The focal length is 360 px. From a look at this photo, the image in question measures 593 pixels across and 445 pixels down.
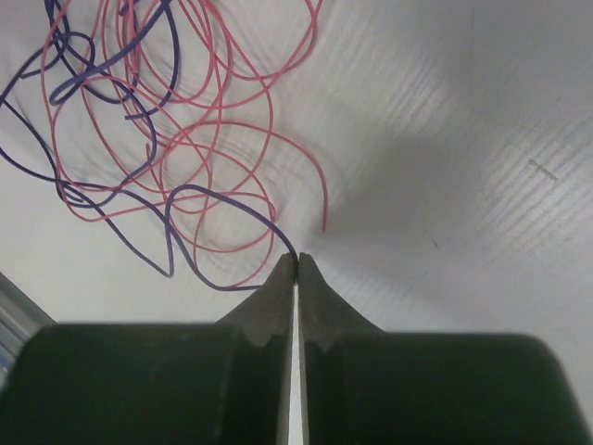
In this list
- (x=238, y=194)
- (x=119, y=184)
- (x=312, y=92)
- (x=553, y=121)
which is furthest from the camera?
(x=119, y=184)

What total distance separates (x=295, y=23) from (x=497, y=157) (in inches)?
3.64

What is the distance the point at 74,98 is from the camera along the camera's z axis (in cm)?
19.3

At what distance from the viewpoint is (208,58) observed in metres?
0.160

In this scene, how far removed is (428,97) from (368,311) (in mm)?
95

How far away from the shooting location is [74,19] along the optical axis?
178mm

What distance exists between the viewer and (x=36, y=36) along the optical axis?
7.46 inches

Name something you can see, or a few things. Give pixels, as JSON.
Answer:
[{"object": "purple cable", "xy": [233, 199]}]

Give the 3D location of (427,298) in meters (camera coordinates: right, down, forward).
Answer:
(0.055, 0.033, 0.155)

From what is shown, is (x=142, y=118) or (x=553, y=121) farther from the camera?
(x=142, y=118)

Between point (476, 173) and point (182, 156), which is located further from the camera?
point (182, 156)

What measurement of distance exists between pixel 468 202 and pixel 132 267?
18.7cm

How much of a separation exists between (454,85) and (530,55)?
0.95 inches

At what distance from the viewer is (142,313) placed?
22.8 centimetres

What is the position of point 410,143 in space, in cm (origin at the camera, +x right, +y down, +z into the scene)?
(4.3, -3.1, 14.1)

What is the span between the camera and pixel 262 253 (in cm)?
18.0

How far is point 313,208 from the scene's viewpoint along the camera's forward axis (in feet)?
0.534

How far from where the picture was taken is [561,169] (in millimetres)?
126
